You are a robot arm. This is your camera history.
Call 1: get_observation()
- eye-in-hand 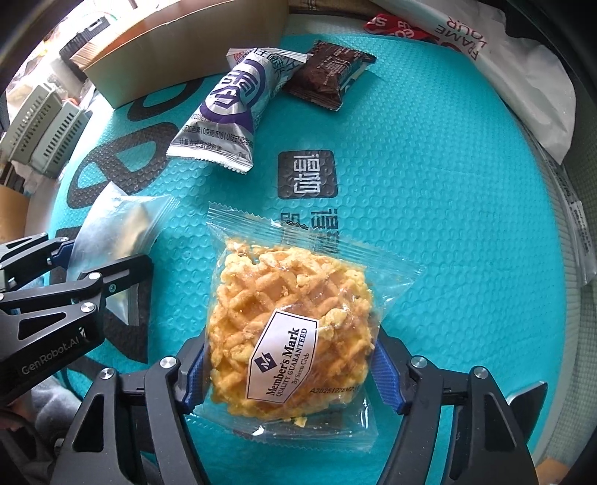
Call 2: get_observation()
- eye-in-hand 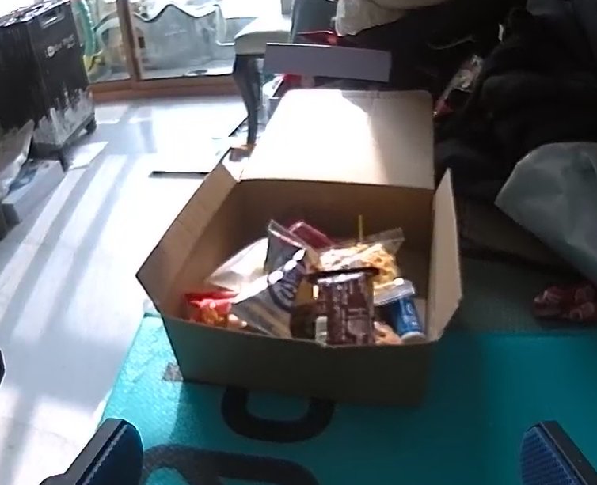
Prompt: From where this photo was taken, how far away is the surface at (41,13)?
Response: about 1545mm

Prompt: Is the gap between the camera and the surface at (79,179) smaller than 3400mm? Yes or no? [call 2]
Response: yes

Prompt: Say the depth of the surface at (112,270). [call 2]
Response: about 1266mm

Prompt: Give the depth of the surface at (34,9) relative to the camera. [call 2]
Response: about 1572mm

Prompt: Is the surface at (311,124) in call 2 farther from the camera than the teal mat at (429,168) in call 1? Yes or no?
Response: yes

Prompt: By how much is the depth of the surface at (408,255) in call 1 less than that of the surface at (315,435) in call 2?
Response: 270mm

